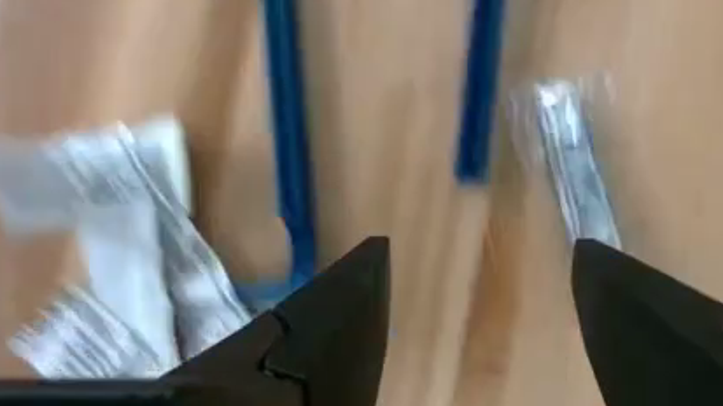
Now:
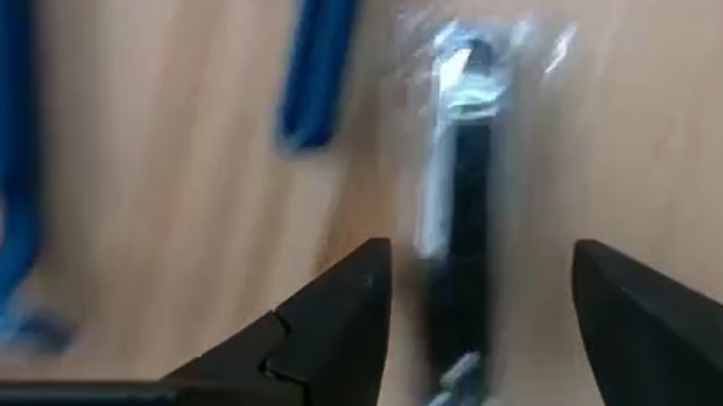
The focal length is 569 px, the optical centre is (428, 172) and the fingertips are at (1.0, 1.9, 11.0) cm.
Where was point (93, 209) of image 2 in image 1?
[341, 235]
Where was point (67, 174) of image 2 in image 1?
[324, 214]
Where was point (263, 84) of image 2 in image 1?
[439, 148]
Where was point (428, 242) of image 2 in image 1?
[547, 244]
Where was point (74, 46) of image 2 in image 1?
[328, 134]
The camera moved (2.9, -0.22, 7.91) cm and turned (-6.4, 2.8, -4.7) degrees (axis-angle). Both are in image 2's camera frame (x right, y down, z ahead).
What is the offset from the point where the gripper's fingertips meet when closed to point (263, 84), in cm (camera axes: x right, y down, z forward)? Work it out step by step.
Same point in image 1: (439, 148)
Lens distortion: small
With the camera's turn undone = (439, 148) rotated by (6.4, -2.8, 4.7) degrees = (416, 84)
Parallax in x = 416 - 263 = 153 px
Pixels from centre = 416 - 428 = -12 px
Depth = (focal length * move right - pixels from centre * move ahead) / parallax = (569 * 2.9 - (-12) * 7.91) / 153 = (1650.1 - (-94.92)) / 153 = 1745.02 / 153 = 11.4 cm
Right of the camera = (x - centre x) * depth / focal length = (263 - 428) * 11.4 / 569 = -3.3 cm
Down from the camera = (y - centre y) * depth / focal length = (84 - 172) * 11.4 / 569 = -1.8 cm
From the fingertips = (right, down, depth) - fingertips = (-3.3, -1.8, 11.4) - (1.0, 1.9, 11.0) = (-4.3, -3.7, 0.4) cm
Between the fingers? no
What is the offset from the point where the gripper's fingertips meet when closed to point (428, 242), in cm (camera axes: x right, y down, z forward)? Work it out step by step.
Same point in image 1: (547, 244)
Lens distortion: small
With the camera's turn undone = (547, 244) rotated by (6.4, -2.8, 4.7) degrees = (514, 188)
Parallax in x = 514 - 428 = 86 px
Pixels from centre = 514 - 428 = 86 px
Depth = (focal length * move right - pixels from centre * move ahead) / parallax = (569 * 2.9 - 86 * 7.91) / 86 = (1650.1 - 680.26) / 86 = 969.84 / 86 = 11.3 cm
Right of the camera = (x - centre x) * depth / focal length = (428 - 428) * 11.3 / 569 = 0.0 cm
Down from the camera = (y - centre y) * depth / focal length = (242 - 172) * 11.3 / 569 = 1.4 cm
From the fingertips = (right, down, depth) - fingertips = (0.0, 1.4, 11.3) - (1.0, 1.9, 11.0) = (-1.0, -0.5, 0.3) cm
Between the fingers? yes
